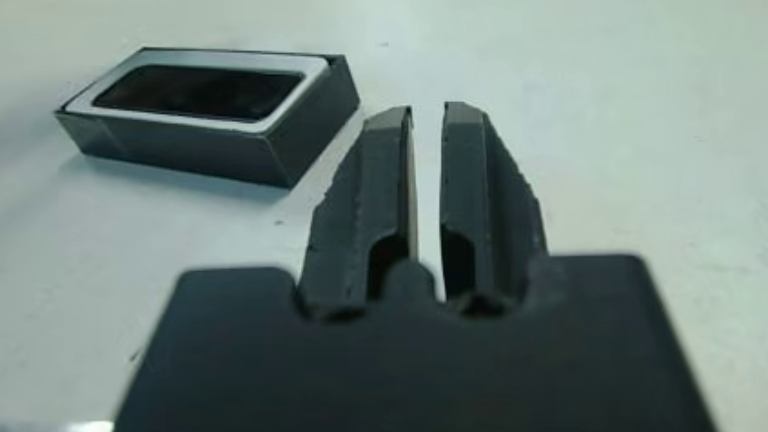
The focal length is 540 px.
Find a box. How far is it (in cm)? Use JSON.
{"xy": [207, 144], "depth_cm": 17.5}
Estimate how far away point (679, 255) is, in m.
0.122
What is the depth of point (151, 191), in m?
0.185
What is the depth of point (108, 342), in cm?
13.5
